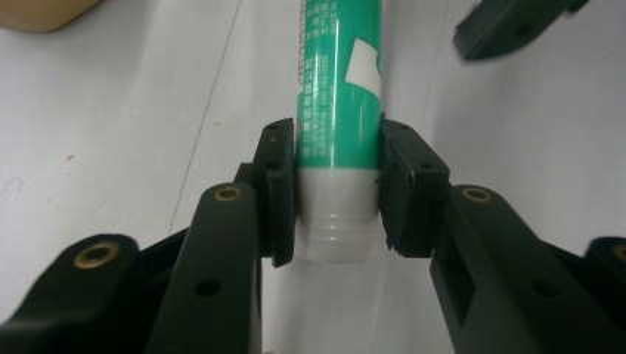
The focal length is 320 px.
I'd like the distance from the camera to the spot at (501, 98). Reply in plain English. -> I'd say 5.5 inches.
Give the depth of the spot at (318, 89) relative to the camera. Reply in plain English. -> Approximately 3.2 inches.
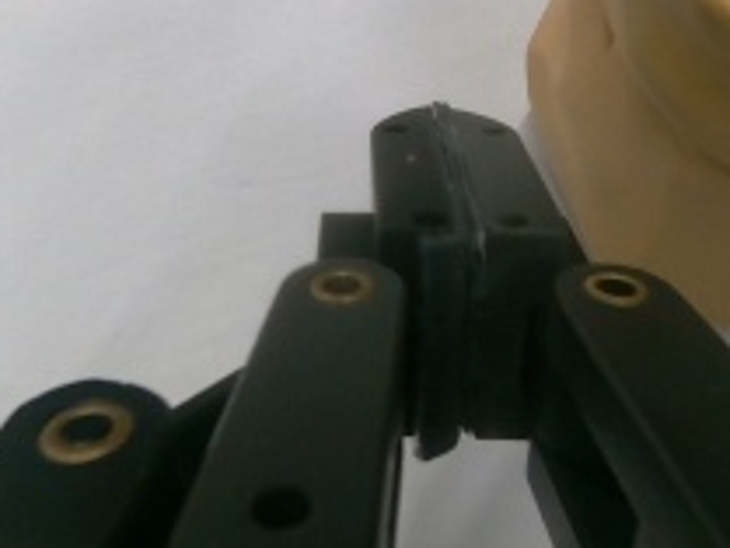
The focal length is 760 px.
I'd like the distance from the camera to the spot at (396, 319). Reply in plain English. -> I'd say 3.0 inches.
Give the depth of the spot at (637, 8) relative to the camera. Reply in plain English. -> Approximately 3.1 inches.
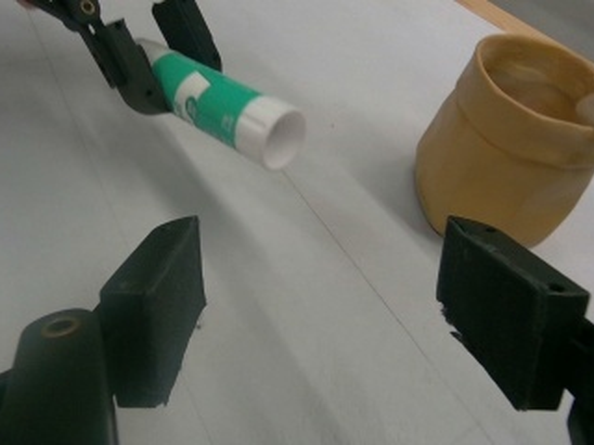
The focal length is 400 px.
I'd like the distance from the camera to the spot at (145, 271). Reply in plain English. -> I'd say 2.8 inches.
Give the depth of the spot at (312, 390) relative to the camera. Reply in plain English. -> Approximately 6.2 inches.
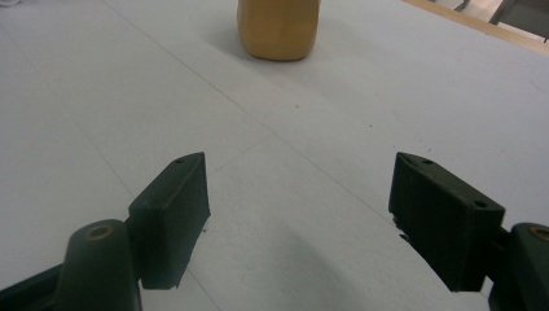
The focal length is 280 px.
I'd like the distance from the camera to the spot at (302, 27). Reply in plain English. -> I'd say 9.0 inches.
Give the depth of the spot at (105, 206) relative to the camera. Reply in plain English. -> Approximately 5.8 inches.
